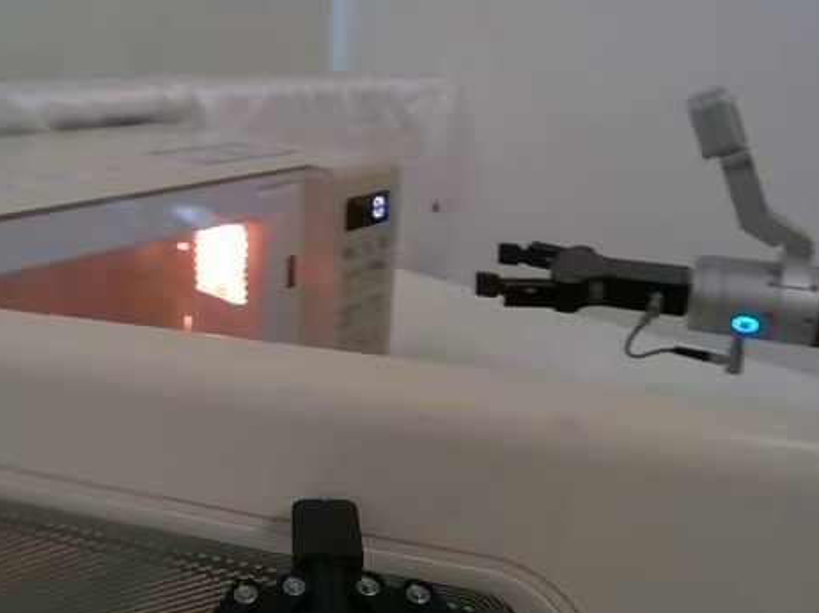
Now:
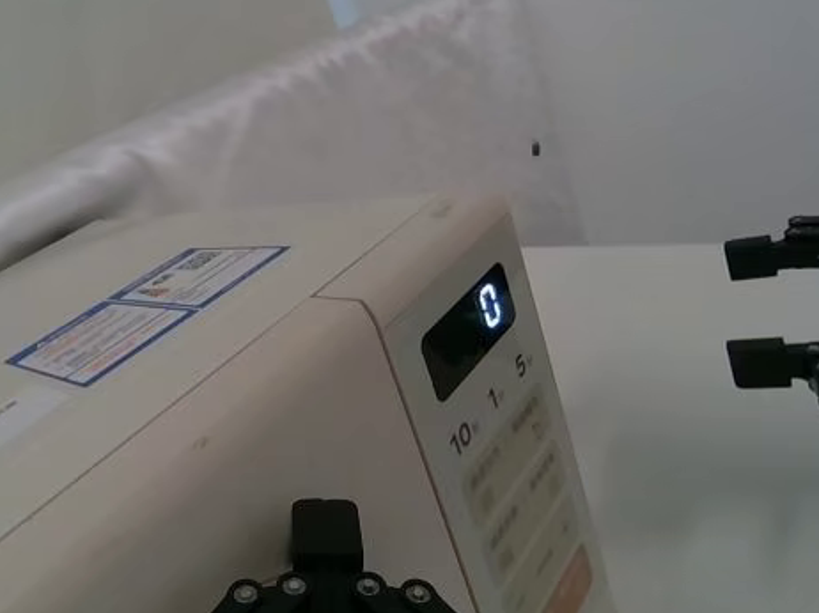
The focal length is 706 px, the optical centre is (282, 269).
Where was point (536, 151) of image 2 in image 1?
[435, 208]
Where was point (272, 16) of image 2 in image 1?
[289, 45]
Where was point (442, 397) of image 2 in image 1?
[346, 229]
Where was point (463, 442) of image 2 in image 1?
[348, 255]
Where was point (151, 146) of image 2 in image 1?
[202, 94]
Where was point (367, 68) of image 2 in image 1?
[344, 104]
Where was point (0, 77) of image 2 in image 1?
[111, 13]
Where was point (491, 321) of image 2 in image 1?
[376, 214]
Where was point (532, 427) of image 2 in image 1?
[378, 274]
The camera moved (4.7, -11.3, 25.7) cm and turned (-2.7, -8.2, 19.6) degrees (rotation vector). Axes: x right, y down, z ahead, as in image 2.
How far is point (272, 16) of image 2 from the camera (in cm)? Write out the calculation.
Same point in image 1: (289, 45)
Lens distortion: small
Without the rotation = (289, 45) rotated by (2.7, 8.2, -19.6) degrees = (306, 1)
Shift in x = 306 - 272 = 34 px
Pixels from centre = 306 - 282 = 24 px
Depth = (focal length * move right - pixels from centre * move ahead) / shift = (706 * 4.7 - 24 * 25.7) / 34 = (3318.2 - 616.8) / 34 = 2701.4 / 34 = 79.5 cm
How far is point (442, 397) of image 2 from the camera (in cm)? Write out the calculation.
Same point in image 1: (346, 229)
Lens distortion: small
Without the rotation = (346, 229) rotated by (2.7, 8.2, -19.6) degrees = (425, 158)
Shift in y = 158 - 397 = -239 px
Pixels from centre = 158 - 269 = -111 px
Depth = (focal length * move down - pixels from centre * move ahead) / shift = (706 * (-11.3) - (-111) * 25.7) / (-239) = (-7977.8 - (-2852.7)) / (-239) = -5125.1 / (-239) = 21.4 cm
